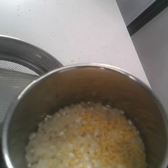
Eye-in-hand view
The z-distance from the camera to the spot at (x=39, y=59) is 28 cm.
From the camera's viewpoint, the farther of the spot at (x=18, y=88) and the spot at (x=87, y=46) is the spot at (x=87, y=46).
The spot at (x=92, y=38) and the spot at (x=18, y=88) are 29 cm apart.
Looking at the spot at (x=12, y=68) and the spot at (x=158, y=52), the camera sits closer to the spot at (x=12, y=68).
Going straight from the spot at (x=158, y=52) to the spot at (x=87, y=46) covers 63 cm.
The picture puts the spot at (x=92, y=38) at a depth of 50 cm.
